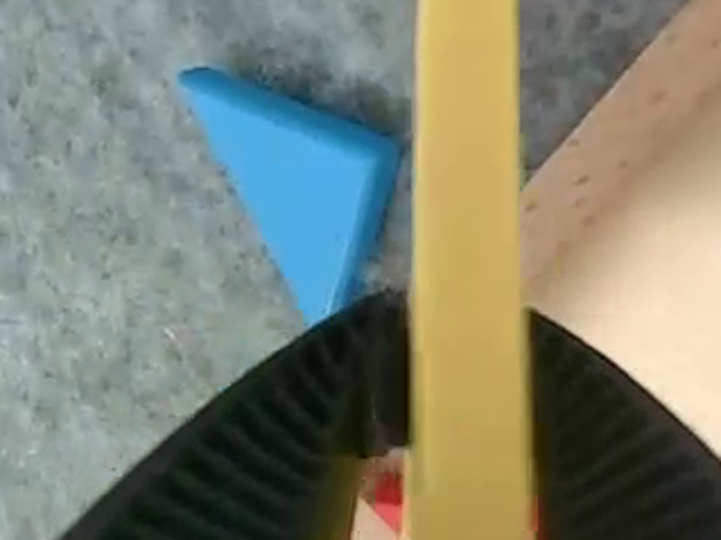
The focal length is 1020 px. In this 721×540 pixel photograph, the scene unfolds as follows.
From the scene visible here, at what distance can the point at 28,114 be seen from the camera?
7.28 inches

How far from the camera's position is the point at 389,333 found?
4.49 inches

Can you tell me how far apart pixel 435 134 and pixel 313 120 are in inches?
1.86

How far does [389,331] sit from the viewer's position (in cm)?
11.5

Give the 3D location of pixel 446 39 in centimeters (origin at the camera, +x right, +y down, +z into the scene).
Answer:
(0.9, -2.4, 10.5)

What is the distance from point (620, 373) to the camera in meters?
0.109

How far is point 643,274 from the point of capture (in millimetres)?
140

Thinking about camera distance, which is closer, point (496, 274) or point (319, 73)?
point (496, 274)

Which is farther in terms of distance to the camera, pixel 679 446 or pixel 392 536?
pixel 392 536

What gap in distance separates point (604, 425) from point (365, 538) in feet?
0.242

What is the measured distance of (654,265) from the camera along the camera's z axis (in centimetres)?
13.9

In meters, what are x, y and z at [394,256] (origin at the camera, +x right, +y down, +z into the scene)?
(0.005, -0.002, 0.159)

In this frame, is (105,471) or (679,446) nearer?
(679,446)

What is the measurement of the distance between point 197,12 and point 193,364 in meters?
0.062

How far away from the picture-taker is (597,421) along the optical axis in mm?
103

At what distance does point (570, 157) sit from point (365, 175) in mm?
31

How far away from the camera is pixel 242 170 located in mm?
156

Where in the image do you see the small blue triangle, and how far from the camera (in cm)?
[306,181], 15.2 cm
